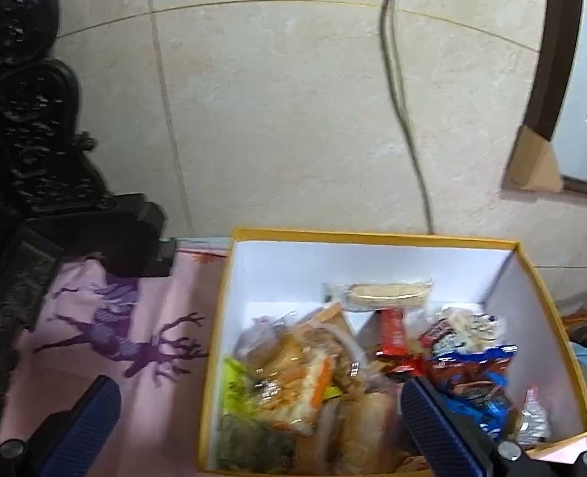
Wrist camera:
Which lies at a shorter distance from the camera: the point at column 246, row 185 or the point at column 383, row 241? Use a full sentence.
Of the point at column 246, row 185 and the point at column 383, row 241, the camera is closer to the point at column 383, row 241.
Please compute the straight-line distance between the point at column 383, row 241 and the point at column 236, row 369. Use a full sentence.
A string stretched from the point at column 383, row 241 to the point at column 236, row 369 would measure 18.9 cm.
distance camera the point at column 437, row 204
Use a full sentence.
Judging by eye, the point at column 437, row 204 is 49.0 cm from the camera.
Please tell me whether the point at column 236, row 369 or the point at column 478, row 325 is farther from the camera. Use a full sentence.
Comparing the point at column 236, row 369 with the point at column 478, row 325, the object at greater depth is the point at column 478, row 325.
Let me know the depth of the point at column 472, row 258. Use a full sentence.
The distance from the camera to the point at column 472, row 258 comes out to 35.4 cm.
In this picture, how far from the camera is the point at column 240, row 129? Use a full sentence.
From the viewpoint of this photo, the point at column 240, row 129 is 40.3 cm away.
